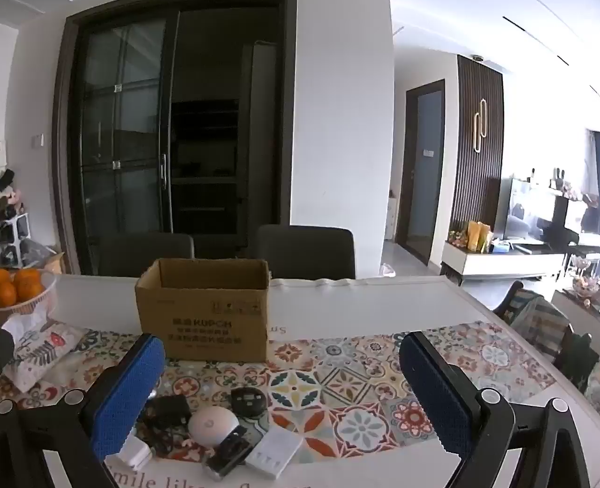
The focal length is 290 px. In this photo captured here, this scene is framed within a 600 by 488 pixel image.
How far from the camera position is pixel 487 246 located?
2.392 meters

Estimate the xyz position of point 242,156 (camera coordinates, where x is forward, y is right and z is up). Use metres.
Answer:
(1.754, -0.360, 0.559)

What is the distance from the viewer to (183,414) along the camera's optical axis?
13.06 inches

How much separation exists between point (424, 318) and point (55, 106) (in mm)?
2227

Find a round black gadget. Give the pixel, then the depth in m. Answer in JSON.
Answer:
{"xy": [247, 399], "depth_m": 0.378}

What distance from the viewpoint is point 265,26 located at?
165.1cm

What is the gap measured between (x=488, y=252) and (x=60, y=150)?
3593 millimetres

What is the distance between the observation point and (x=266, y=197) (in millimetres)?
1800

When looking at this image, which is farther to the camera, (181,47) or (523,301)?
(181,47)

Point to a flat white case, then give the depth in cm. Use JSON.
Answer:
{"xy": [274, 451], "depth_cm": 30.2}

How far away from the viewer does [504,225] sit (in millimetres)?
2694

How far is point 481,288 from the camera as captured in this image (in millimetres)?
2464

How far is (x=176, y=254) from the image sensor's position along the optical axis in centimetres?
84.8

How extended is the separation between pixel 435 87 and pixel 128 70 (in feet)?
9.744

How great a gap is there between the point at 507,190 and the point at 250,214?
9.098ft

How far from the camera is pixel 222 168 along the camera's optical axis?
2.783 metres

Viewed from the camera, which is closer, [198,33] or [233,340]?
[233,340]

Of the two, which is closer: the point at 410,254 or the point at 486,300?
the point at 486,300

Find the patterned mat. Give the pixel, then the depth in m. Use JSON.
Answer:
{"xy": [352, 380], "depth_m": 0.463}

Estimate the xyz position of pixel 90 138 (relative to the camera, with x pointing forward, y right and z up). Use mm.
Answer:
(1416, -1333, 700)
